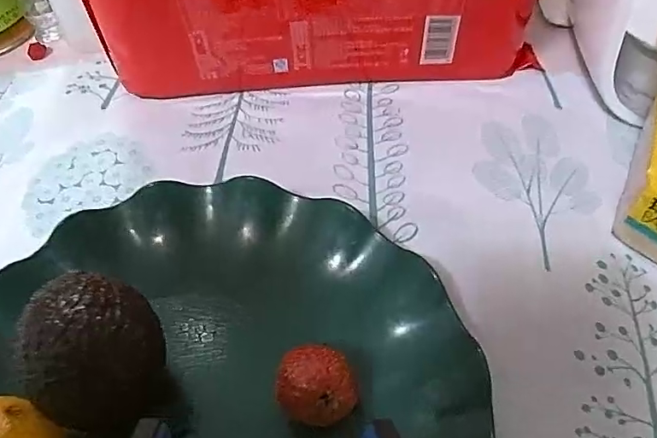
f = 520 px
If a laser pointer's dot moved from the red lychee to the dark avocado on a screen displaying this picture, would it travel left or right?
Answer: left
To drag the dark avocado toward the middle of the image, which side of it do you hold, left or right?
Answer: right
